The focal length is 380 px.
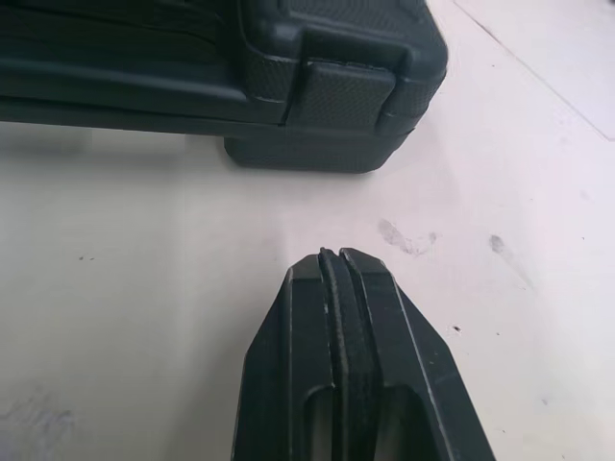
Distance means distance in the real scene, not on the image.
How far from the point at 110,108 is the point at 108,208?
0.111 ft

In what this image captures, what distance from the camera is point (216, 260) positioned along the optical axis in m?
0.118

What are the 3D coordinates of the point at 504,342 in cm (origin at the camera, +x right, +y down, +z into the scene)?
(7.2, 4.1, 13.7)

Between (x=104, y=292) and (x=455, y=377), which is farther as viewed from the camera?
(x=104, y=292)

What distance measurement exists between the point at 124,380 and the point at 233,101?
0.078 m

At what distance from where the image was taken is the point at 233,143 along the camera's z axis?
123 millimetres

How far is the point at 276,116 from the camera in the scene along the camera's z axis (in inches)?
4.22

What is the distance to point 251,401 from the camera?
0.057 m

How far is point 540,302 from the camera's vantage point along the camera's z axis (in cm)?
15.2

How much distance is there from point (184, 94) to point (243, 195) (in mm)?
45

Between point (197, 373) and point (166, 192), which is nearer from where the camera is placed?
point (197, 373)

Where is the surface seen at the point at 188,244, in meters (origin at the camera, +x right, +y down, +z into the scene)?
(-0.037, 0.004, 0.118)

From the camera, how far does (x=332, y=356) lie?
60mm

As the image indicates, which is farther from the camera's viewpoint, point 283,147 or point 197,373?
point 283,147

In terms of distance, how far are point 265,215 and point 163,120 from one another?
0.046 meters

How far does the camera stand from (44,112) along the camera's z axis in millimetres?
91

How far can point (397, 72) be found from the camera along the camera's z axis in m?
0.107

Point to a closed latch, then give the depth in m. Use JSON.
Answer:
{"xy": [341, 92], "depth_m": 0.106}
